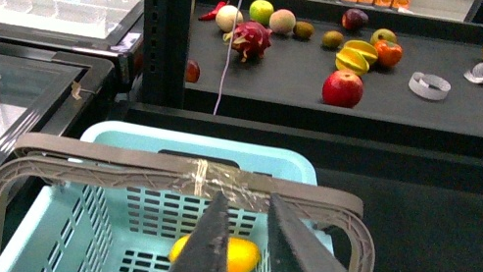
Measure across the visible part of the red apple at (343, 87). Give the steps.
Real size ≈ 9.3 cm
Edge pixels: (323, 85), (362, 90)
Size in pixels = √((362 − 323)² + (90 − 85)²) = 39 px
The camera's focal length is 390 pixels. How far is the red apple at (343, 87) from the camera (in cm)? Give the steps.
Distance from the camera = focal length × real size ÷ size in pixels = 390 × 9.3 ÷ 39 = 93.0 cm
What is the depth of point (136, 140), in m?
0.498
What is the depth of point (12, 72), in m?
0.688
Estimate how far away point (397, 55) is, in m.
1.178
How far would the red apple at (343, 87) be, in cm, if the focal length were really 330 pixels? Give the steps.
Distance from the camera = focal length × real size ÷ size in pixels = 330 × 9.3 ÷ 39 = 78.7 cm
